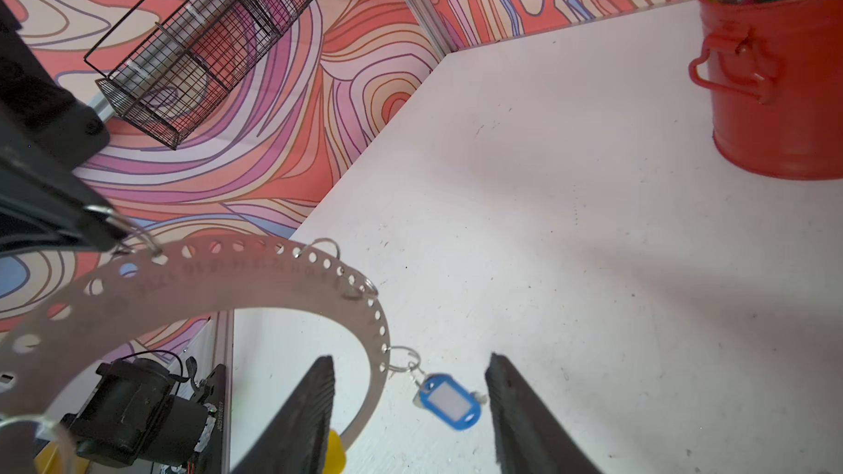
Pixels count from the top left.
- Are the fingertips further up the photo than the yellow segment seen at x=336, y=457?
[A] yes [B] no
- A
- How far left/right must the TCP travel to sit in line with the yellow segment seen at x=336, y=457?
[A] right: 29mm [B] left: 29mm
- B
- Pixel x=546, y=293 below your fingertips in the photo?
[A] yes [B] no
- B
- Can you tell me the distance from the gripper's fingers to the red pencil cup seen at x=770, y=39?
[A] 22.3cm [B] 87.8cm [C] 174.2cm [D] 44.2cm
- A
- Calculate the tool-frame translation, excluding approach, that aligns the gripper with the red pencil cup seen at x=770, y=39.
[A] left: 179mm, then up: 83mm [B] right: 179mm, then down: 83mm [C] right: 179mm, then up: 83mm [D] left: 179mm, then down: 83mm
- C
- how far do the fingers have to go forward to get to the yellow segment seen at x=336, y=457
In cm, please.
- 1.1cm
